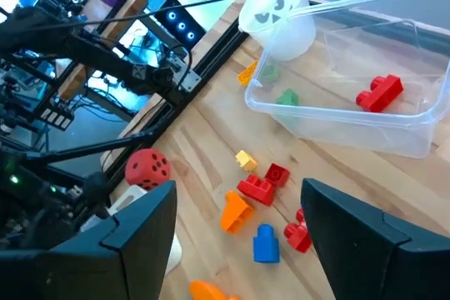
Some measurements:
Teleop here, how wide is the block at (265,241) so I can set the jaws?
approximately 1.6 inches

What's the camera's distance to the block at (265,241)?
approximately 17.1 inches

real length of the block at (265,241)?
approximately 2.3 inches

